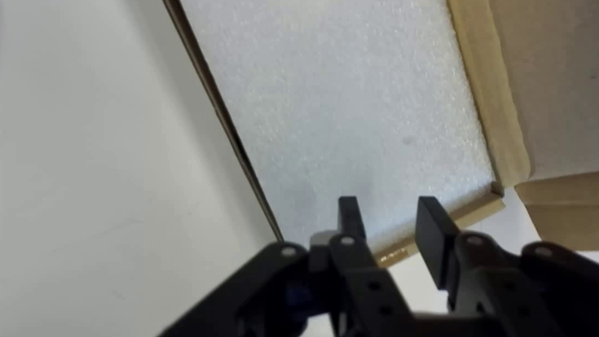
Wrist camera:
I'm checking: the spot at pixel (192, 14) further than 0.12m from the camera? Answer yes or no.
Yes.
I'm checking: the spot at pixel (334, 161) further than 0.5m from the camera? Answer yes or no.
No.
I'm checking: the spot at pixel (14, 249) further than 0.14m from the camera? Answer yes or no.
Yes.
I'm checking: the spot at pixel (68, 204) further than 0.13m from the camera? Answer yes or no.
Yes.
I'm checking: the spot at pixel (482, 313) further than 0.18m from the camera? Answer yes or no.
No.
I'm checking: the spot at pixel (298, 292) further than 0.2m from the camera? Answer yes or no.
No.
